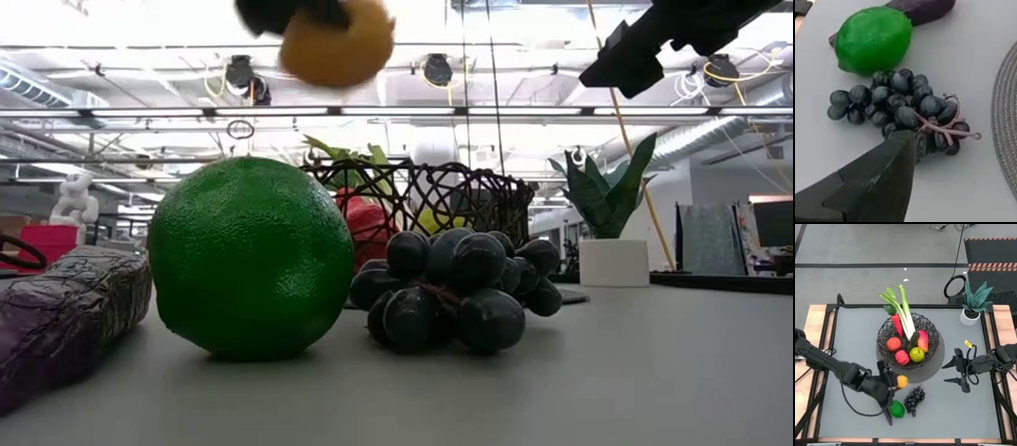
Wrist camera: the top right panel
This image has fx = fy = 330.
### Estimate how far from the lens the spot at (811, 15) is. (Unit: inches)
18.0 in.

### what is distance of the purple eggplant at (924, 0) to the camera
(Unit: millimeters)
387 mm.

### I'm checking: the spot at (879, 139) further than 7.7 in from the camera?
Yes.

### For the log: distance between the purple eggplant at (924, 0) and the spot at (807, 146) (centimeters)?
20.6 cm.

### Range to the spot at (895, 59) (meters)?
0.355 m.

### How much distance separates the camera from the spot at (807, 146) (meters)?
0.340 m.

